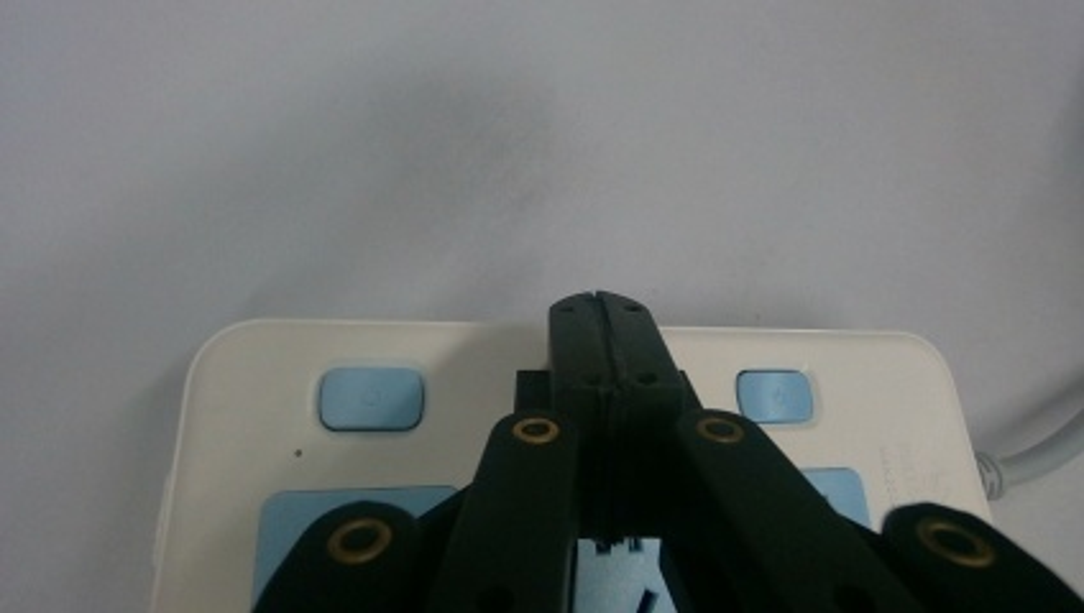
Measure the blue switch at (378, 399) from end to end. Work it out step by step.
Real size ≈ 1.9 cm
Edges: (318, 399), (423, 399)
Size in pixels = 423 - 318 = 105 px
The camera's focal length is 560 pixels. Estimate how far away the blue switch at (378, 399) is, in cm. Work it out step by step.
Distance = focal length × real size / size in pixels = 560 × 1.9 / 105 = 10.1 cm
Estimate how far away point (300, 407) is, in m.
0.10
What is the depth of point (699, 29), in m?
0.19
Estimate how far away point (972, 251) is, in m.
0.19
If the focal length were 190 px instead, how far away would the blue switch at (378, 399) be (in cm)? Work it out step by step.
Distance = focal length × real size / size in pixels = 190 × 1.9 / 105 = 3.4 cm
